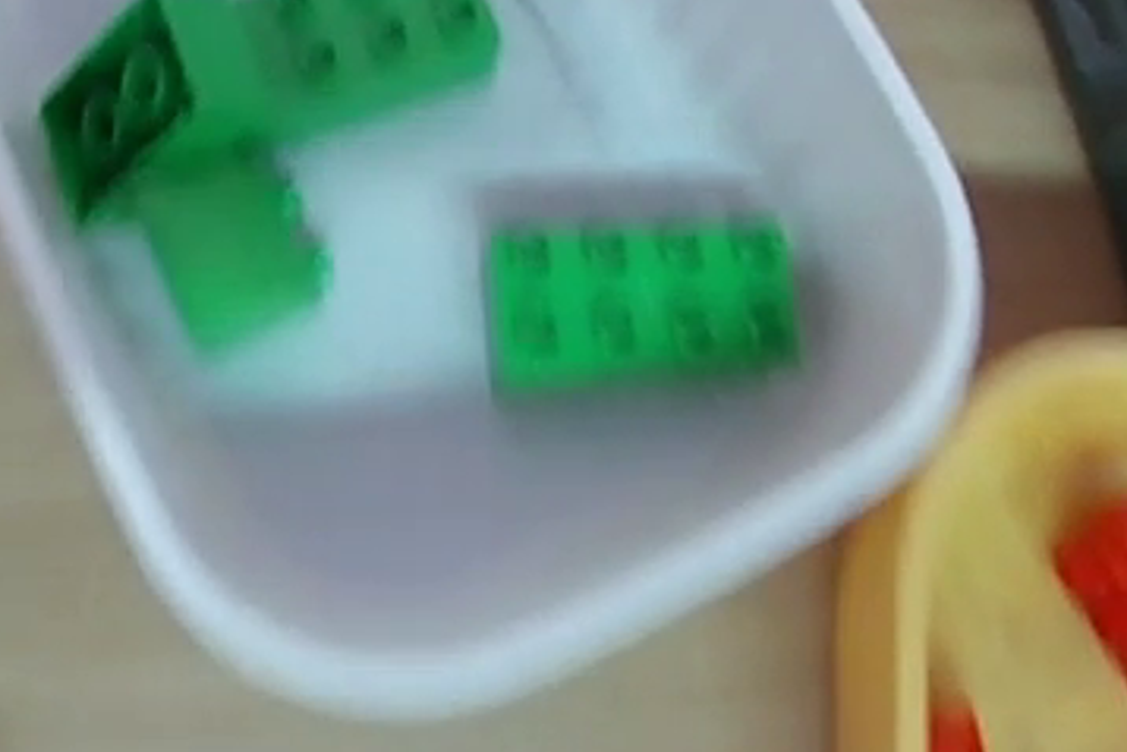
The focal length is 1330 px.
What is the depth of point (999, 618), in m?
0.29
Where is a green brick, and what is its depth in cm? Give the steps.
Pixel: (590, 303)
Endpoints: (489, 314), (794, 287)
Span in the image = sqrt((794 - 489)^2 + (314 - 287)^2) = 306 px
Physical span: about 6.5 cm
Depth = focal length * physical span / span in the image = 1330 * 6.5 / 306 = 28.3 cm
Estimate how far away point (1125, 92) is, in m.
0.28
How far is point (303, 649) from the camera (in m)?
0.21
